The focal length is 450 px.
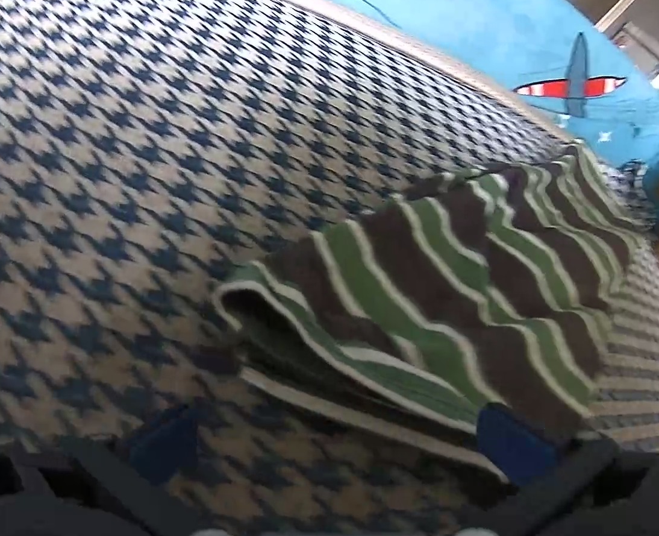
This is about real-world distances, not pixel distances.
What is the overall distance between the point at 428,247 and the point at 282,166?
3.88 inches

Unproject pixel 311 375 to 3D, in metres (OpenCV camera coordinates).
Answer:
(-0.007, 0.043, 0.179)

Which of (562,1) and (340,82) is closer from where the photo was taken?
(340,82)

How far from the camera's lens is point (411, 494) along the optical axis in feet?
0.566

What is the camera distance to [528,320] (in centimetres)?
25.6

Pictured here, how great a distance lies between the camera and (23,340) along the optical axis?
0.136 meters

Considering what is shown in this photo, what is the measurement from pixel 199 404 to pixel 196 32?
26.6 centimetres

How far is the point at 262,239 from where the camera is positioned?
0.722 ft

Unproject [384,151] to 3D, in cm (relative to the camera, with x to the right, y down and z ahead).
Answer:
(3.9, -8.4, 31.5)

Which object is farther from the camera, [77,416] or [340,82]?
[340,82]

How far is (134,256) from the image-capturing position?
0.593 feet

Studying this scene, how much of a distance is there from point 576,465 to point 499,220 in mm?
268

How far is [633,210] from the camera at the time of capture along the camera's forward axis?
0.637m

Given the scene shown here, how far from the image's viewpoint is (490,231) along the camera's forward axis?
0.302m

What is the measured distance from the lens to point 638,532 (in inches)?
1.89

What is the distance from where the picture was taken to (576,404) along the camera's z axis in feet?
0.803

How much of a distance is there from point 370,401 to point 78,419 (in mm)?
118

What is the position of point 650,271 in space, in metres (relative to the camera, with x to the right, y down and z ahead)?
(0.410, -0.005, 0.470)

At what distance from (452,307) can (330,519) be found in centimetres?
13.4

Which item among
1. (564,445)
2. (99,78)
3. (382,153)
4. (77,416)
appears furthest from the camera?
(382,153)

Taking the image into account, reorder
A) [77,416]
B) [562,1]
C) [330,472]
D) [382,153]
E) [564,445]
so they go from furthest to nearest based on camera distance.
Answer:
[562,1]
[382,153]
[330,472]
[77,416]
[564,445]

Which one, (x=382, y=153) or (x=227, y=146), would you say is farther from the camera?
(x=382, y=153)

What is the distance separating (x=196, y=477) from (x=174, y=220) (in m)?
0.116
